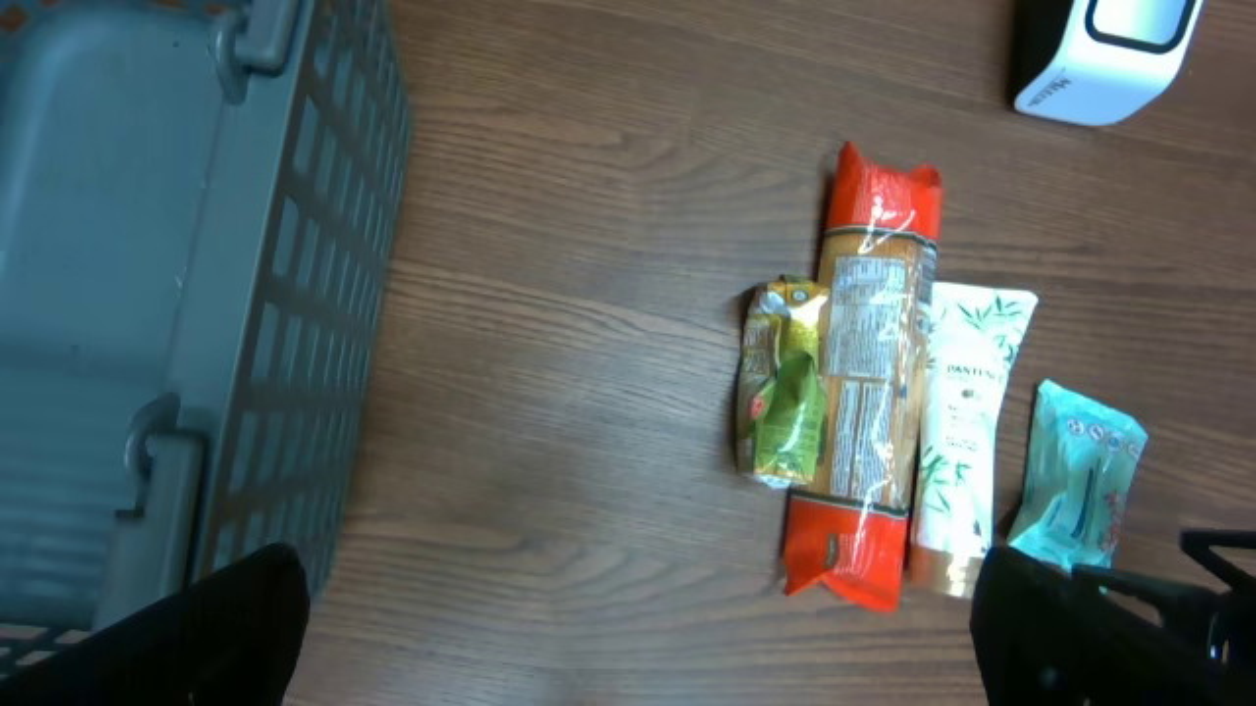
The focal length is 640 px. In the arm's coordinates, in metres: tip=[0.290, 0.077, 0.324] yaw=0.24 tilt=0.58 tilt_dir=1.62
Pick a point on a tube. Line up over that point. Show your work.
Tube: pixel (978, 316)
Where the gripper would land: (566, 460)
Error right in the picture ≈ 0.280 m
Error up in the picture ≈ 0.102 m
Picture right, in the arm's axes = (cos(yaw), sin(yaw)) = (cos(0.24), sin(0.24)) = (0.971, 0.238)
Picture up, in the arm's axes = (-sin(yaw), cos(yaw)) = (-0.238, 0.971)
Move = error right × picture right + error up × picture up = 0.280 × (0.971, 0.238) + 0.102 × (-0.238, 0.971) = (0.248, 0.166) m
Goal = tip + move = (0.290, 0.077) + (0.248, 0.166) = (0.538, 0.243) m
Distance to move = √(0.248² + 0.166²) = 0.298 m
Lined up before the move (within 0.02 m)? 0.298 ≥ 0.02, so no
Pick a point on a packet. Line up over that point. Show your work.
Packet: pixel (778, 381)
Where the gripper would land: (566, 460)
Error right in the picture ≈ 0.128 m
Error up in the picture ≈ 0.053 m
Picture right, in the arm's axes = (cos(yaw), sin(yaw)) = (cos(0.24), sin(0.24)) = (0.971, 0.238)
Picture up, in the arm's axes = (-sin(yaw), cos(yaw)) = (-0.238, 0.971)
Move = error right × picture right + error up × picture up = 0.128 × (0.971, 0.238) + 0.053 × (-0.238, 0.971) = (0.112, 0.082) m
Goal = tip + move = (0.290, 0.077) + (0.112, 0.082) = (0.402, 0.159) m
Distance to move = √(0.112² + 0.082²) = 0.139 m
Lined up before the move (within 0.02 m)? 0.139 ≥ 0.02, so no
